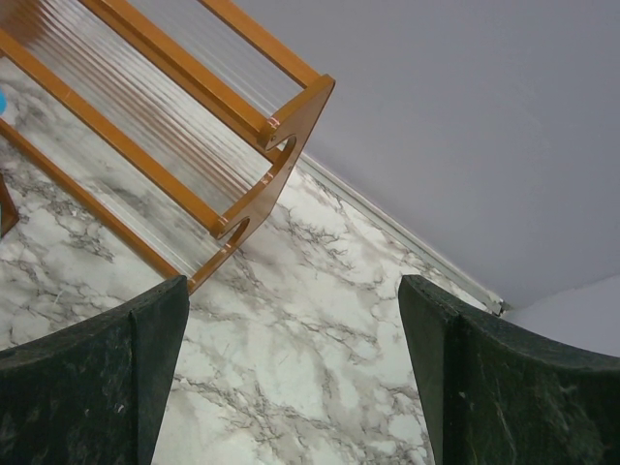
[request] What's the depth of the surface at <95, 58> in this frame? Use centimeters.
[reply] 64.4cm
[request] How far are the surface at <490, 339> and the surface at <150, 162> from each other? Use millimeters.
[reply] 425mm
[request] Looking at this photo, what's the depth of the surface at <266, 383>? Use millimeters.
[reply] 523mm
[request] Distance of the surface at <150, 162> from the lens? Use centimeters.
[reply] 43.0cm
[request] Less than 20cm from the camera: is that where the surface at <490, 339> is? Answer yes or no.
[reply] yes
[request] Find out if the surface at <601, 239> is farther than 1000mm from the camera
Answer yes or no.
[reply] no
